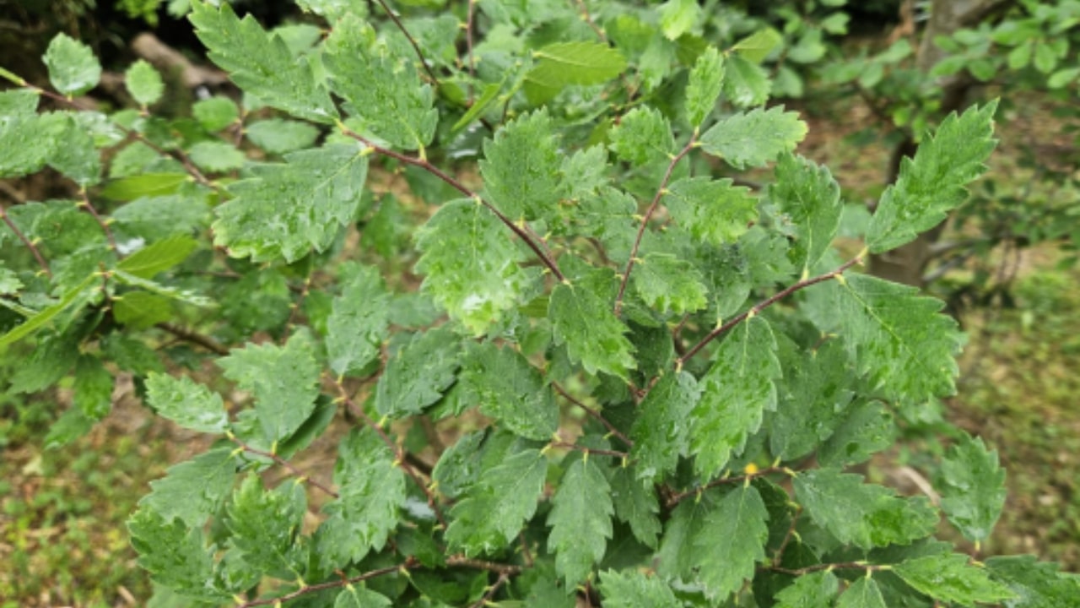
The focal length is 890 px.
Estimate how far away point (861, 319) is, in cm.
24.6
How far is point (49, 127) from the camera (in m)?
0.326
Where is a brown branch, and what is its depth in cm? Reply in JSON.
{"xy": [647, 218], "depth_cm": 25.9}
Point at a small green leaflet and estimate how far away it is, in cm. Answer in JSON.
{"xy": [735, 395], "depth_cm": 24.2}
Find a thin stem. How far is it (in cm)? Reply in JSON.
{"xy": [766, 305], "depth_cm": 25.6}
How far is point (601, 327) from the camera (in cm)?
23.8
